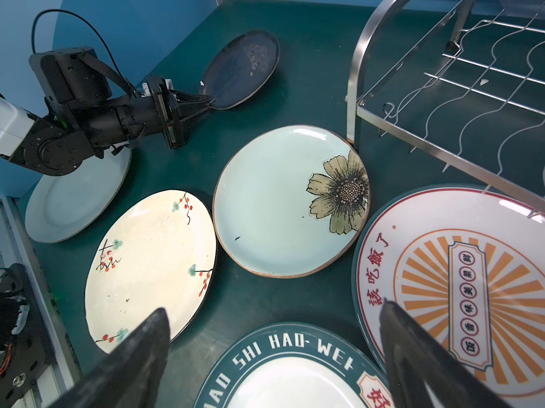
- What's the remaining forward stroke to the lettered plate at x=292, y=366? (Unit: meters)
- The lettered plate at x=292, y=366 is 0.060 m ahead.
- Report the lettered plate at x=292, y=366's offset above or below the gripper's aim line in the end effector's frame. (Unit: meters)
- The up/down offset of the lettered plate at x=292, y=366 from the tool axis, in the gripper's own frame, is 0.152 m down.
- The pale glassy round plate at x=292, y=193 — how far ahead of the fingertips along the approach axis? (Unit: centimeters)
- About 20.5 cm.
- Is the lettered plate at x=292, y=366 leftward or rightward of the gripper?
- Right, I think.
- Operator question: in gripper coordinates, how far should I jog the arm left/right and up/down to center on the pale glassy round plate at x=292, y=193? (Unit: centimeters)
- The gripper should go 3.5 cm right and 5.6 cm down.
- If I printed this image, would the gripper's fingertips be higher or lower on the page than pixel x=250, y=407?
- The gripper's fingertips are higher in the image.
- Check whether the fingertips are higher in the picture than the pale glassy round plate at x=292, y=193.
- No.
